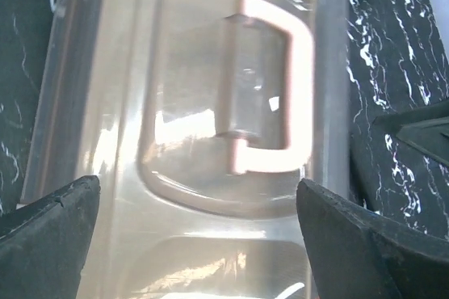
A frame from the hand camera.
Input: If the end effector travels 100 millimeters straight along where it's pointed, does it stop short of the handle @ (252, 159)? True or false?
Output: false
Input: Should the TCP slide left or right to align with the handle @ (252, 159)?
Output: right
